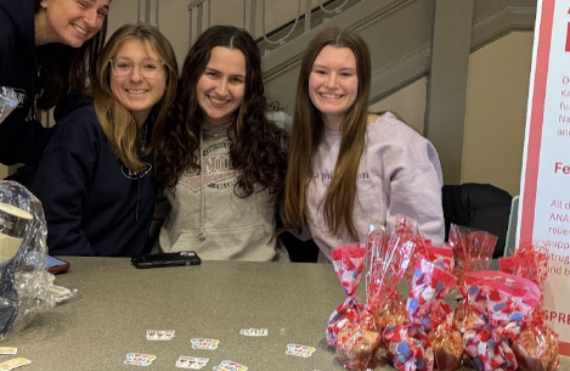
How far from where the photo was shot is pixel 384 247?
1.35 metres

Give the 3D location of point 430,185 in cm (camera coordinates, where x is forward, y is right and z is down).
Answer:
(220, 40, 0)

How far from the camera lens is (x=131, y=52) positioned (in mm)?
2107

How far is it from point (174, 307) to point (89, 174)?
677mm

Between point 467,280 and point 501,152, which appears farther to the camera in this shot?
point 501,152

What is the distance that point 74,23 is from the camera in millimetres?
2181

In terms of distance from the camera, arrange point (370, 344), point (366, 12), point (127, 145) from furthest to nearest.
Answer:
1. point (366, 12)
2. point (127, 145)
3. point (370, 344)

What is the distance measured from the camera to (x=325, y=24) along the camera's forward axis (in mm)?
3107

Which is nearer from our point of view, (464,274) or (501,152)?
(464,274)

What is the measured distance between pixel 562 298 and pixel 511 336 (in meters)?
0.14

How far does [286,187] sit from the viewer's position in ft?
7.27

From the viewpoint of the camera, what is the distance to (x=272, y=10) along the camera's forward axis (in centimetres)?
451

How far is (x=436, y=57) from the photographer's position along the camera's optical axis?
10.2 feet

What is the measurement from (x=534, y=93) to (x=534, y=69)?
4 centimetres

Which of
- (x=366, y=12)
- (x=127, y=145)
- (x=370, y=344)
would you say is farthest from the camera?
(x=366, y=12)

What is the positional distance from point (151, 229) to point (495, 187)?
129 centimetres

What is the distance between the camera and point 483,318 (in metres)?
1.31

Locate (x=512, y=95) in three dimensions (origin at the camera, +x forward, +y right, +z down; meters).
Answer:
(3.14, 0.90, -0.36)

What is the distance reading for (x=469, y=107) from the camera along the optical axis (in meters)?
3.14

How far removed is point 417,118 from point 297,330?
1.93 meters

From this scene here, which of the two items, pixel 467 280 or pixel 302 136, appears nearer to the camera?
pixel 467 280

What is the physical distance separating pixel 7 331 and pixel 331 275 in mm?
725

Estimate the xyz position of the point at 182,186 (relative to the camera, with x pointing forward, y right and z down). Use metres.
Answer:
(2.22, -0.29, 0.00)
